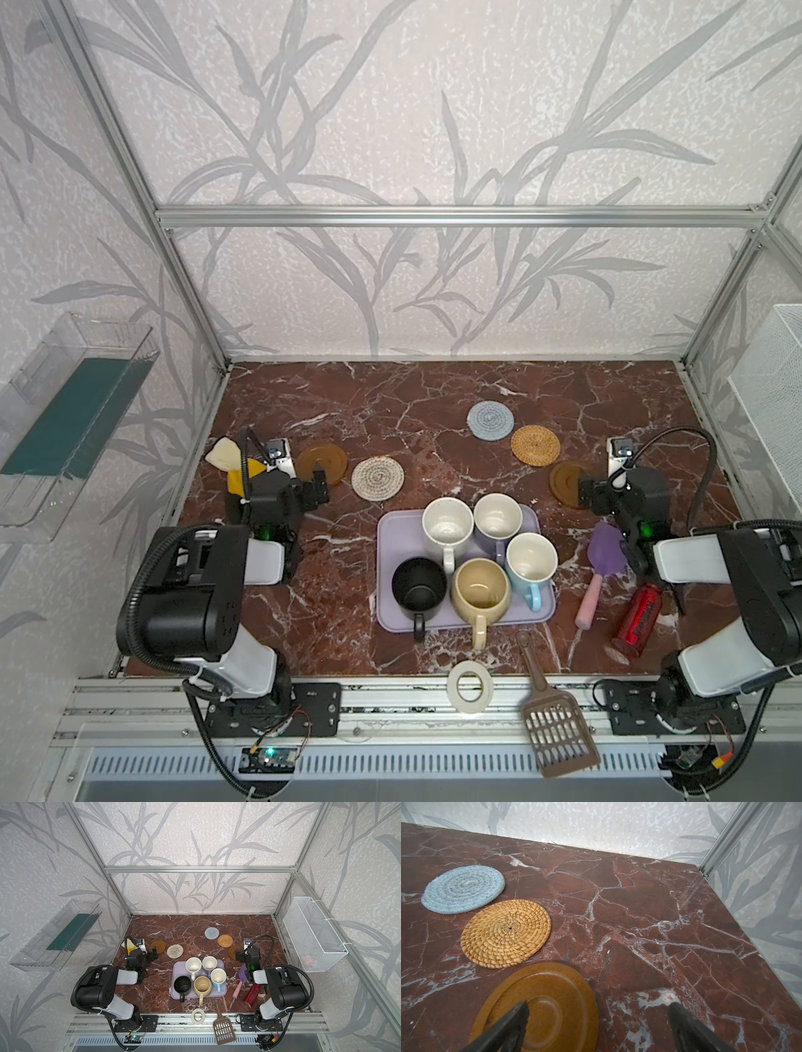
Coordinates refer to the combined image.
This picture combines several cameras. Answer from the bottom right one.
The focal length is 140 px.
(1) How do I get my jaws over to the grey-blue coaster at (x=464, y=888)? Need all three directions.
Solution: Head 20.6 cm left, 3.9 cm up and 16.7 cm forward.
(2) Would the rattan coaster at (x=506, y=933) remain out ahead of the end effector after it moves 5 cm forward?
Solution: yes
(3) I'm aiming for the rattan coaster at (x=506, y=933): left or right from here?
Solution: I'm going with left.
